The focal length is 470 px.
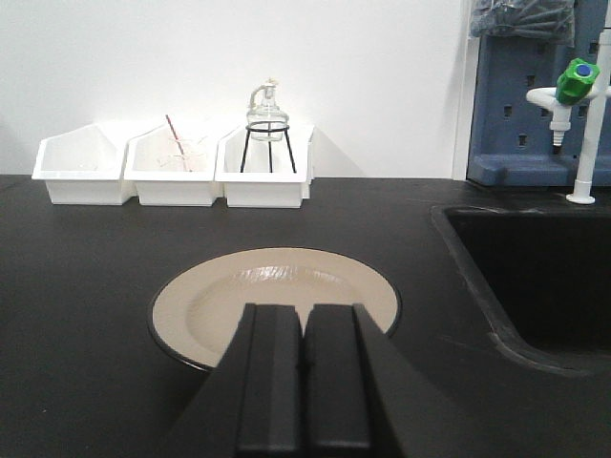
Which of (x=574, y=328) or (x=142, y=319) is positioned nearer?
(x=142, y=319)

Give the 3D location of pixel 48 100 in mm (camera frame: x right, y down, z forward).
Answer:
(-535, -238, 995)

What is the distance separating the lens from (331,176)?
1002 mm

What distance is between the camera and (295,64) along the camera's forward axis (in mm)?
932

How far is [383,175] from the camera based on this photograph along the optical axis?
0.99 m

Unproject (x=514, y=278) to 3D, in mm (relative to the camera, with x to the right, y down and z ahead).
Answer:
(330, 101, 749)

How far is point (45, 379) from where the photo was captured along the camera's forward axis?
396 millimetres

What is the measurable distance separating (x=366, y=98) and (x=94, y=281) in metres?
0.61

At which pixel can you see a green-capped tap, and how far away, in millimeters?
[579,82], 592 millimeters

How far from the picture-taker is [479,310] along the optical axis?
19.33 inches

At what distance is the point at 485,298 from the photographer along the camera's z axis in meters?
0.51

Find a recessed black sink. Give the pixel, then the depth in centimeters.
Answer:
[534, 266], 75.2 centimeters

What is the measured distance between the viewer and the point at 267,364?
0.301ft

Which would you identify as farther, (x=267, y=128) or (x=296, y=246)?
(x=267, y=128)

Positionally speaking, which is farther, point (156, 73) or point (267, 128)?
point (156, 73)

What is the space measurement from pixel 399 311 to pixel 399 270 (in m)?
0.18

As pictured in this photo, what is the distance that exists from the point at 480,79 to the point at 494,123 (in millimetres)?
88

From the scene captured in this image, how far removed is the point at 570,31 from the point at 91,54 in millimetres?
888

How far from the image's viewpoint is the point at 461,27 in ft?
2.91
